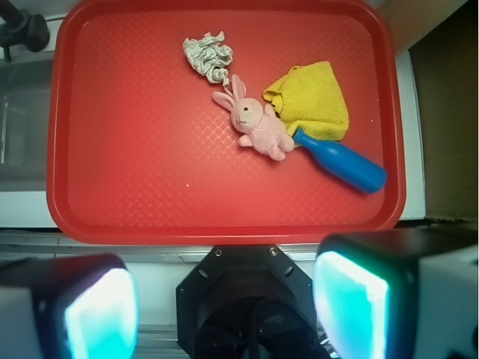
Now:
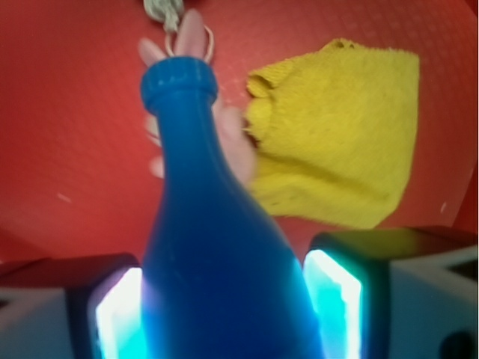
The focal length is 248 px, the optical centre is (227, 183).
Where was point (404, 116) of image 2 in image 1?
[332, 85]
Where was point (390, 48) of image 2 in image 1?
[315, 62]
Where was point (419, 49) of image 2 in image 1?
[328, 58]
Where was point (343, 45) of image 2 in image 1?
[296, 68]
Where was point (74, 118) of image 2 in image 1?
[183, 138]
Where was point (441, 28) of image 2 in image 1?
[334, 44]
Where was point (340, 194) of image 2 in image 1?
[321, 125]
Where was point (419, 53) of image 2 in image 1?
[328, 59]
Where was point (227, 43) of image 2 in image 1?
[247, 83]
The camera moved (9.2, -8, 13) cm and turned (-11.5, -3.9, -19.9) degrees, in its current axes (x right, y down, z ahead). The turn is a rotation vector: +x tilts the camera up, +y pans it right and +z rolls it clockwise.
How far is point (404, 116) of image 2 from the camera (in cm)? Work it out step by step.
Same point in image 1: (332, 85)
Lens distortion: too large to triangulate
Depth ≈ 11.6 cm
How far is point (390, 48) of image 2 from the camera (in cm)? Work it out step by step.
Same point in image 1: (315, 62)
Lens distortion: too large to triangulate
Depth ≈ 12.9 cm
